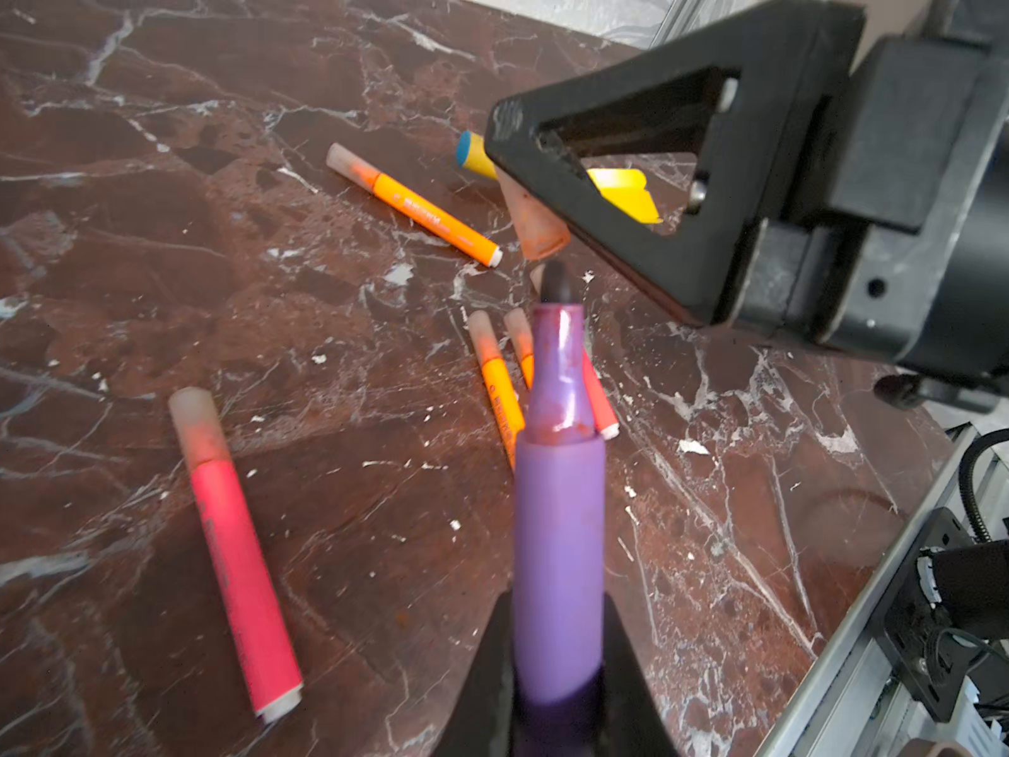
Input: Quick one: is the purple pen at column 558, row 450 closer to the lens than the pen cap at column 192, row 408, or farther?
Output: closer
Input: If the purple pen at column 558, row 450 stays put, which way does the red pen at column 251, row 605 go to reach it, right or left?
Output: right
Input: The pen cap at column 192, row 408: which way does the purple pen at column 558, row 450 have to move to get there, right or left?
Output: left
